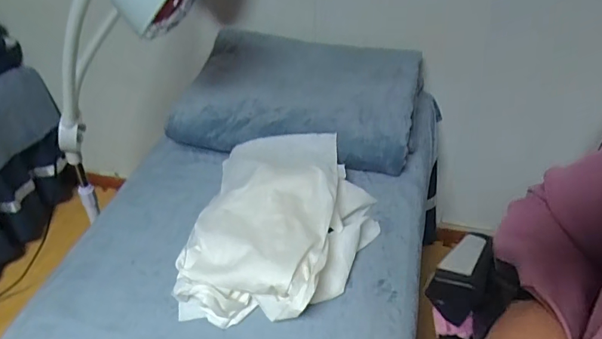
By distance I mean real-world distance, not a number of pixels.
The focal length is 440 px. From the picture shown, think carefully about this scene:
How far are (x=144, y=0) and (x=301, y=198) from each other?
17.57 inches

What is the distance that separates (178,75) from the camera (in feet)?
4.771

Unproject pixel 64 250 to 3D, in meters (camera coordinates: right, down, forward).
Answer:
(-0.802, 0.274, 1.506)

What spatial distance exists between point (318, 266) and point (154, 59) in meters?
0.941

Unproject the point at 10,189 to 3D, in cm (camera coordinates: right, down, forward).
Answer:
(-94.7, 6.5, 145.0)

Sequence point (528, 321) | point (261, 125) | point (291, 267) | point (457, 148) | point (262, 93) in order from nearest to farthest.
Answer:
point (528, 321), point (291, 267), point (261, 125), point (262, 93), point (457, 148)

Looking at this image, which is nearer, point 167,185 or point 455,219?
point 167,185

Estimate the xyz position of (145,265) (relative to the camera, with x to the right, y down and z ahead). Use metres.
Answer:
(-0.302, 0.187, 0.863)

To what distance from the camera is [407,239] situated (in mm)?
930

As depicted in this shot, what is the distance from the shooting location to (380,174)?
1025 millimetres

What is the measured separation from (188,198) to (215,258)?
0.868 feet

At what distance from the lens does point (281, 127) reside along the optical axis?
3.295 ft

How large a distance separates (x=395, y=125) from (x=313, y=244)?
0.373m

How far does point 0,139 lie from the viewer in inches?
54.12

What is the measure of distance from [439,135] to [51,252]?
135.7cm

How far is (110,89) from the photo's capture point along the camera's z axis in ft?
4.845

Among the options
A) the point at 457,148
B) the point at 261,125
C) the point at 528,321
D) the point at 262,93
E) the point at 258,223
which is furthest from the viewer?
the point at 457,148

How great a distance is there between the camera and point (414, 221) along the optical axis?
0.977 m

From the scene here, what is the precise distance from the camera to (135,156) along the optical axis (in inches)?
67.25

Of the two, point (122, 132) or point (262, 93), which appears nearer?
point (262, 93)

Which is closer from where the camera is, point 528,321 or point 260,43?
point 528,321

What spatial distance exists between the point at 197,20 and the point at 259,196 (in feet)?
2.025

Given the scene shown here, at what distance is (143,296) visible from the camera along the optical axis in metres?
0.815
